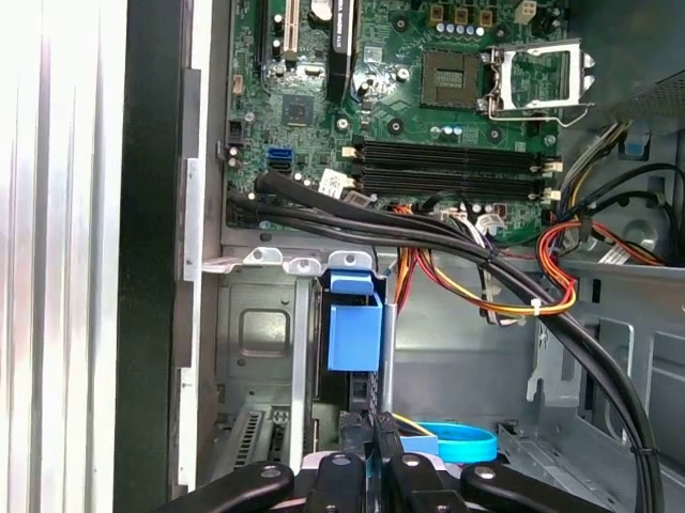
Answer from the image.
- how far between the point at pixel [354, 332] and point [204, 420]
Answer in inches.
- About 5.7in.
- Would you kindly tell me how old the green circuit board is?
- Can't tell from the photo
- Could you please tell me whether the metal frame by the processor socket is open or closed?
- It's open
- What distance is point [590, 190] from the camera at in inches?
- About 12.8in.
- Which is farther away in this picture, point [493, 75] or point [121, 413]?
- Point [493, 75].
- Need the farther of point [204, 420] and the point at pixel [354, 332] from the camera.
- Point [204, 420].
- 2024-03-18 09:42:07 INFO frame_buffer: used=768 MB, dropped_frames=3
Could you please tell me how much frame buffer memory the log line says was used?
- 768 MB
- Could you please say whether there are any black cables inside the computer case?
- Yes, thick black cables run across the inside of the case.
